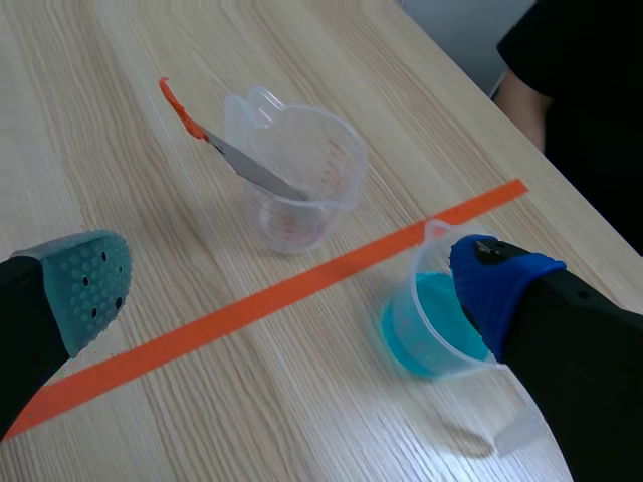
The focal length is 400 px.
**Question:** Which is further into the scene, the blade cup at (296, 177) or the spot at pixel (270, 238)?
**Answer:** The blade cup at (296, 177), I'd say.

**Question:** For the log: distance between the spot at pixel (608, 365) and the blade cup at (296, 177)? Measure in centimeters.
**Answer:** approx 32 centimeters

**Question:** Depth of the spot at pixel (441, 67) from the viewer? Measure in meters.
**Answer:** Its depth is about 0.52 meters.

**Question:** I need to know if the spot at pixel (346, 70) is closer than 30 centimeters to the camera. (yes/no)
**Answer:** no

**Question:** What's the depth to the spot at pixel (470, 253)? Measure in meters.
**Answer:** It's roughly 0.10 meters from the lens.

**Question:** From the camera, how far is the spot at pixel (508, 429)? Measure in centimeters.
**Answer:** Roughly 29 centimeters from the viewpoint.

